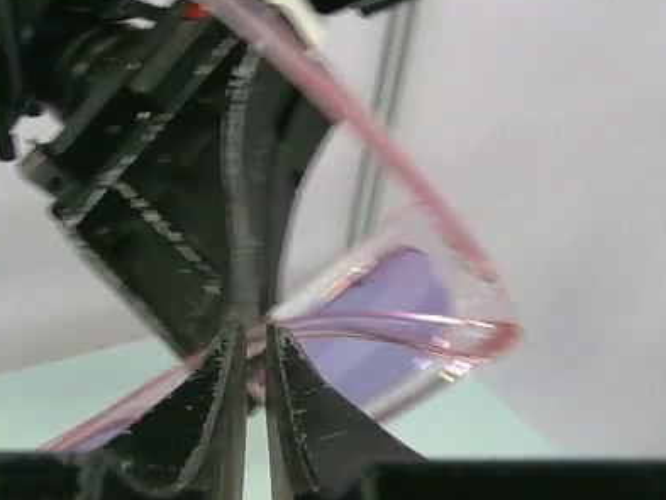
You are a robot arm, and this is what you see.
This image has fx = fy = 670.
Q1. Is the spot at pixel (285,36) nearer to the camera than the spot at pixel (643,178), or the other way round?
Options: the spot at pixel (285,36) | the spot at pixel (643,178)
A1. the spot at pixel (285,36)

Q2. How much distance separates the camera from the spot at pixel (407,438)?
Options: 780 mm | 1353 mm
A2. 780 mm

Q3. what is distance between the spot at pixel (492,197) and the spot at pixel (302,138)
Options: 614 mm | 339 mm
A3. 614 mm

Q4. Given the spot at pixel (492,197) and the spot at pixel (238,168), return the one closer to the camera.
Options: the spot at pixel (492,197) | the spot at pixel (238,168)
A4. the spot at pixel (238,168)

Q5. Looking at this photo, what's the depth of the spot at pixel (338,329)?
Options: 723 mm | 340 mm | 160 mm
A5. 160 mm

